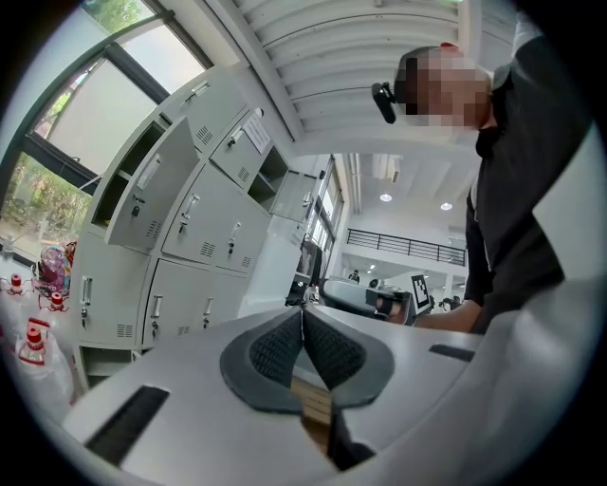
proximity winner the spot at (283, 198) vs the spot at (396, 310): The spot at (396, 310)
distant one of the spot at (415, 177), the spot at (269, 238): The spot at (415, 177)
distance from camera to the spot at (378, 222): 5.965 metres
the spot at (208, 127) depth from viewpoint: 0.481 metres
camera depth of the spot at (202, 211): 0.575 metres
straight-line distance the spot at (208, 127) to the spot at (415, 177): 5.696 metres
